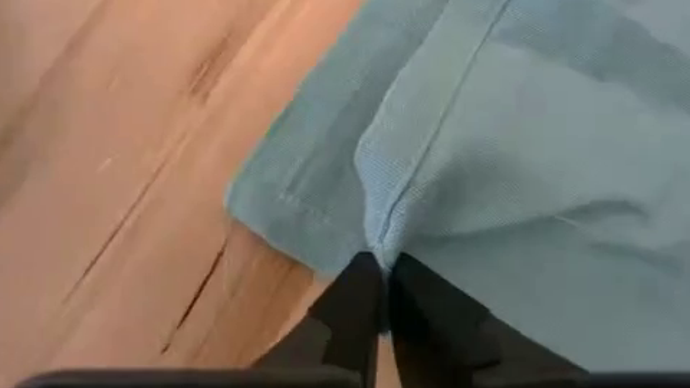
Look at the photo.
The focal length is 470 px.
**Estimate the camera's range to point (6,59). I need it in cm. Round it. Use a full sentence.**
In this image, the depth of point (6,59) is roughly 13 centimetres.

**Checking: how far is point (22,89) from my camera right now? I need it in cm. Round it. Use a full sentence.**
From where the picture was taken, point (22,89) is about 13 centimetres away.

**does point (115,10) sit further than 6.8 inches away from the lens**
No

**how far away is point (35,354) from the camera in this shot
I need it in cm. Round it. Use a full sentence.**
In camera coordinates, point (35,354) has a depth of 13 centimetres.

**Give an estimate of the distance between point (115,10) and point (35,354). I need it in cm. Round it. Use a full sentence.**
Measured in 3D, the distance from point (115,10) to point (35,354) is 10 centimetres.

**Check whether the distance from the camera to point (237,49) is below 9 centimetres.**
No

